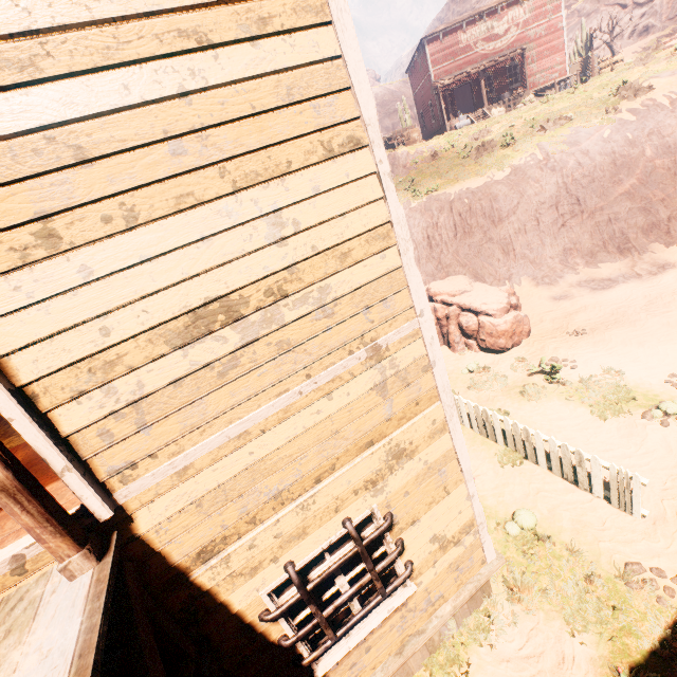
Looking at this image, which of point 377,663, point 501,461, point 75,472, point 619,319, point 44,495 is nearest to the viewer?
point 44,495

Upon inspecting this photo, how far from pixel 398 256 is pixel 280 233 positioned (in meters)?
1.15

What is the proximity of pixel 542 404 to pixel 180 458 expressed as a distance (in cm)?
873

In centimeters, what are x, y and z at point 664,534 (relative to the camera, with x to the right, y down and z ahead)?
(519, 312, 538)

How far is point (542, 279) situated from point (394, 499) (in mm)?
13962

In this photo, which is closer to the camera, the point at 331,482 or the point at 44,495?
the point at 44,495

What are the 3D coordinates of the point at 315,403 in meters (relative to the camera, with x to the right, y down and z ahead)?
(-0.21, 0.60, 3.14)

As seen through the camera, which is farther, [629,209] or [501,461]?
[629,209]

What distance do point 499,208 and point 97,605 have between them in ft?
58.3

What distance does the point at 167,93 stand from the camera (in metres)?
2.17

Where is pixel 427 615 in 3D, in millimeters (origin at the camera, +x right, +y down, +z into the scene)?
(1209, 3741, 4578)

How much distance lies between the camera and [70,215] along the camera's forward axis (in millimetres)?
2098

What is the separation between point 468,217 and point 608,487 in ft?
42.7

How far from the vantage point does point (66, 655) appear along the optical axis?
1.75 meters

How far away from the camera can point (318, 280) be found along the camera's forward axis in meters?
2.90

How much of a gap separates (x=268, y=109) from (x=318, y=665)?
552 cm

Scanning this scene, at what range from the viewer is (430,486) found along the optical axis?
13.3 feet

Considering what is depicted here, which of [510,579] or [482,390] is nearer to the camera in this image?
[510,579]

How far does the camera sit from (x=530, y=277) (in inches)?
581

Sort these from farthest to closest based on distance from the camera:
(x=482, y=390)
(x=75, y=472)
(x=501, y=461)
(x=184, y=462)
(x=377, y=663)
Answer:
(x=482, y=390) > (x=501, y=461) > (x=377, y=663) > (x=184, y=462) > (x=75, y=472)

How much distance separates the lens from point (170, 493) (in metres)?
2.72

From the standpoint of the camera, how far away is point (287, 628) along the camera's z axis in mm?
3477

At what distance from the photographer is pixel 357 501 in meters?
3.61
